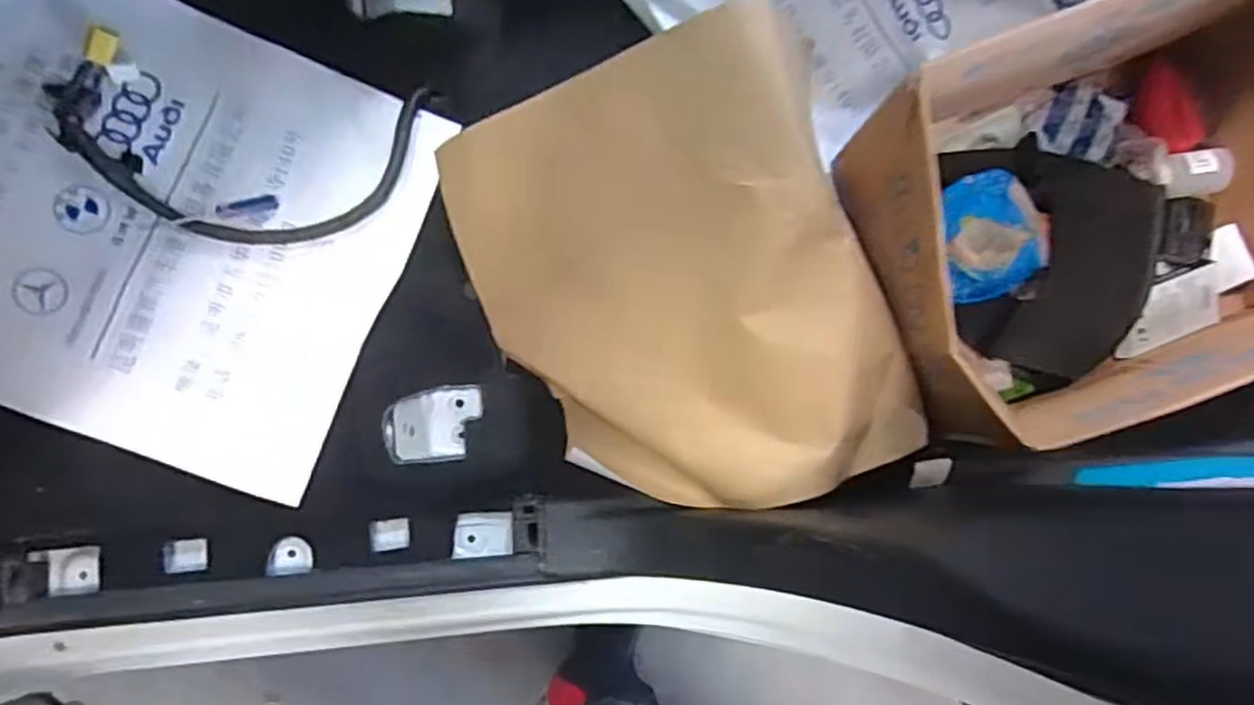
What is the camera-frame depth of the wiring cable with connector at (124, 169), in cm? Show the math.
Edges: (44, 92), (406, 165)
Real size parallel to the image plane ≈ 35.7 cm
Size in the image = √((406 - 44)² + (165 - 92)²) = 369 px
Focal length ≈ 730 px
Depth = focal length × real size / size in the image = 730 × 35.7 / 369 = 70.6 cm
